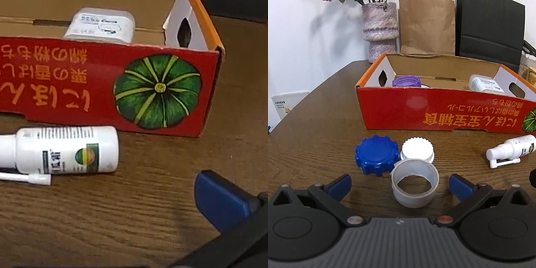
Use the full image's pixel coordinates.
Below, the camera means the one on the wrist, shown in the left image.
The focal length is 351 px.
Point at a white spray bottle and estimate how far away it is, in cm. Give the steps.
Position in the image: (47, 149)
Opposite edges: (38, 126), (39, 184)
Size in pixels = √((39 - 38)² + (184 - 126)²) = 58 px
True size ≈ 3.6 cm
Depth = focal length · true size / size in pixels = 351 · 3.6 / 58 = 21.8 cm
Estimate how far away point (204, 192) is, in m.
0.123
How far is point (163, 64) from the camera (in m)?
0.228
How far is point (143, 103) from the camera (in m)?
0.247
